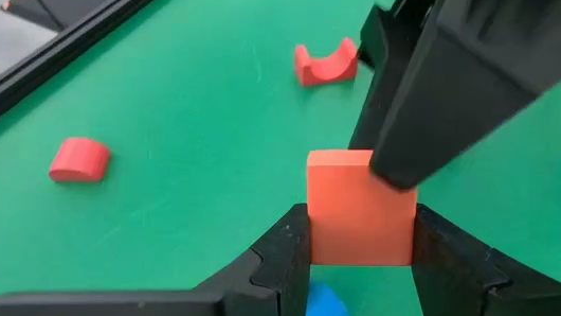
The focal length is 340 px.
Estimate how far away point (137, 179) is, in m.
0.29
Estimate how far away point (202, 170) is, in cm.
29.6
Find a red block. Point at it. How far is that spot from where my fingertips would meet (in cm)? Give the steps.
Where the fingertips would meet: pixel (358, 226), depth: about 11.0 cm
Red block: pixel (80, 161), depth: about 27.0 cm
Ahead = object depth - fingertip depth = 27.0 - 11.0 = 16.0 cm
Right of the fingertips: about -20.6 cm
Down from the fingertips: about -2.3 cm
Distance = sqrt(ahead^2 + right^2 + down^2) = sqrt(16.0^2 + (-20.6)^2 + (-2.3)^2) = 26.2 cm
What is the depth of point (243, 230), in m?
0.27
